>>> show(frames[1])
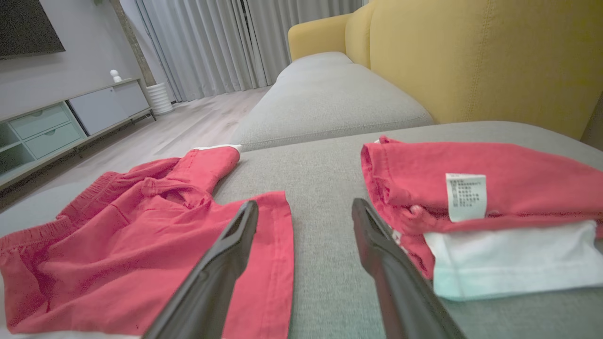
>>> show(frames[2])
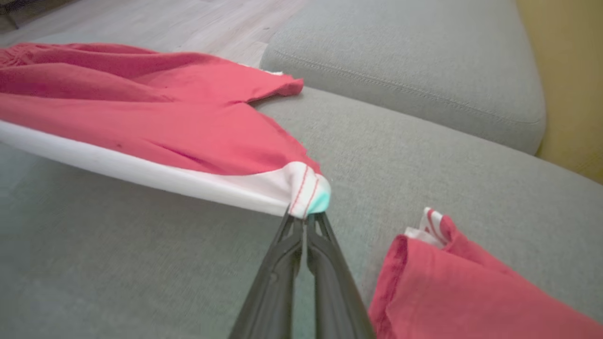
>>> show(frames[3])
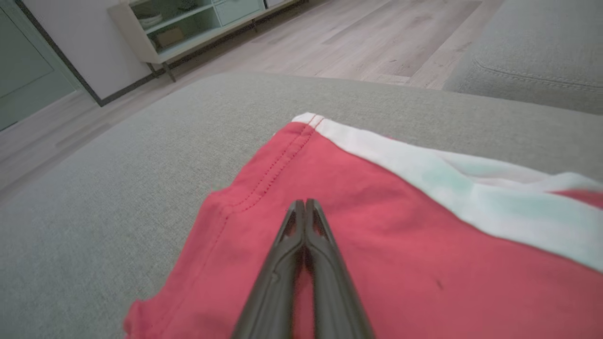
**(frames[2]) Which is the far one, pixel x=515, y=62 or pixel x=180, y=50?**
pixel x=180, y=50

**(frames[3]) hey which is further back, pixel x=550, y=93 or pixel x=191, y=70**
pixel x=191, y=70

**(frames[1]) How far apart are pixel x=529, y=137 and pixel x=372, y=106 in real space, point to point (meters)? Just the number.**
0.350

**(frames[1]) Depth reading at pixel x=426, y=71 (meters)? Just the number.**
0.634

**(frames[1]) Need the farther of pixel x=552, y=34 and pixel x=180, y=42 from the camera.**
pixel x=180, y=42

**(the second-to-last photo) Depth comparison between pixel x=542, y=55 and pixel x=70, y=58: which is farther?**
pixel x=542, y=55

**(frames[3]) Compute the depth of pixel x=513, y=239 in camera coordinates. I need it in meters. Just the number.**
0.097

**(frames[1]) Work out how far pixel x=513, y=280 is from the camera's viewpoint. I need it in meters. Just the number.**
0.150

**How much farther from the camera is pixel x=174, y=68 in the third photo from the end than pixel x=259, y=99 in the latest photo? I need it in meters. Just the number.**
3.114

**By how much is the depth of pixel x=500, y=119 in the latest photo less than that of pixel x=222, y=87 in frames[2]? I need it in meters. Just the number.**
0.118

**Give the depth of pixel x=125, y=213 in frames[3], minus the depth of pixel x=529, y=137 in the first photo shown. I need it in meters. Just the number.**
-0.137

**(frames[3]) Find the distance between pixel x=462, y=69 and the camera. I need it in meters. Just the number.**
0.364

